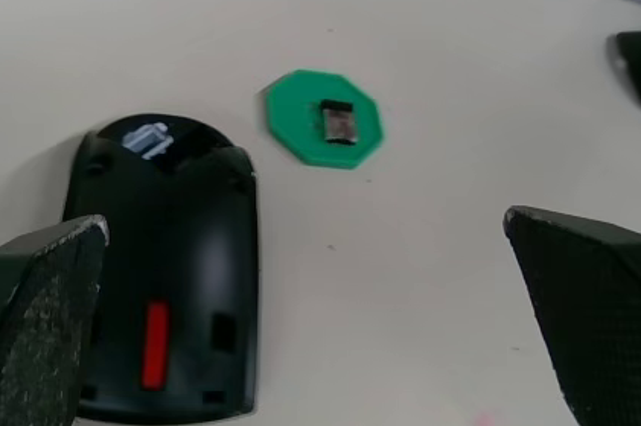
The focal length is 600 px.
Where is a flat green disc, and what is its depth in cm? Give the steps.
Position in the image: (296, 113)
Endpoints: (278, 81), (367, 155)
Apparent size = √((367 - 278)² + (155 - 81)²) = 116 px
Real size ≈ 4.6 cm
Distance from the camera = focal length · real size / apparent size = 600 · 4.6 / 116 = 23.8 cm
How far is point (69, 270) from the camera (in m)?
0.086
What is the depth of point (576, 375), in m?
0.084
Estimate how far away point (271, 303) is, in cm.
19.2
